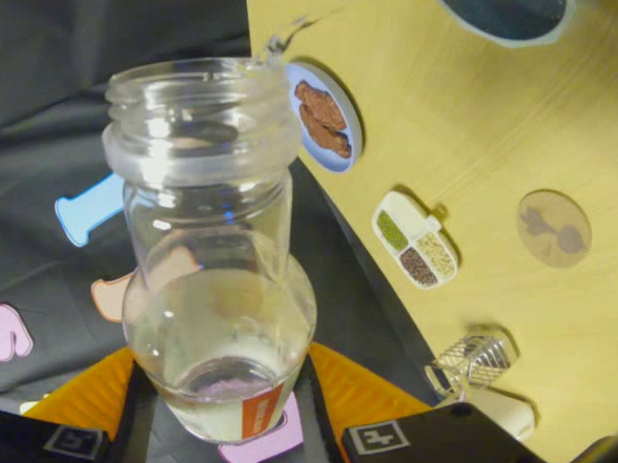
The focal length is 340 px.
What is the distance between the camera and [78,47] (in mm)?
731

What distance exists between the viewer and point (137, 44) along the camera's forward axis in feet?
2.78

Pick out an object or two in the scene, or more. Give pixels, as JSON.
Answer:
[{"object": "round brown coaster", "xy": [553, 228]}, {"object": "wooden table", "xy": [600, 124]}, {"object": "clear glass bottle", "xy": [211, 239]}]

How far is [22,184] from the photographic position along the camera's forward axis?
830 millimetres

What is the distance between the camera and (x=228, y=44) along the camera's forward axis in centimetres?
102.6

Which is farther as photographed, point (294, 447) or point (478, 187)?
point (294, 447)

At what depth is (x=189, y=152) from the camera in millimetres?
63

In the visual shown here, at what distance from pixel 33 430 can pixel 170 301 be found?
2.40 inches

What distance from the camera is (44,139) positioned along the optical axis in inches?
34.40

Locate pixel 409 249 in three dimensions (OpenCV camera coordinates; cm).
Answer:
(14.7, 3.1, 48.9)

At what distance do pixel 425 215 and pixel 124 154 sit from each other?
0.40m

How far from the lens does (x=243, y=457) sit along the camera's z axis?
2.197ft

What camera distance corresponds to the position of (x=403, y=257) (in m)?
0.52

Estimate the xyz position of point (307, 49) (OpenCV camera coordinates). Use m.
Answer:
(0.011, -0.298, 0.435)

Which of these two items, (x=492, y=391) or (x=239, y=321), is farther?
(x=492, y=391)

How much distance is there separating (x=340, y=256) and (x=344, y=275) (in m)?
0.05

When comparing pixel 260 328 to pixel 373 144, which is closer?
pixel 260 328

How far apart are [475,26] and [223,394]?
184 mm
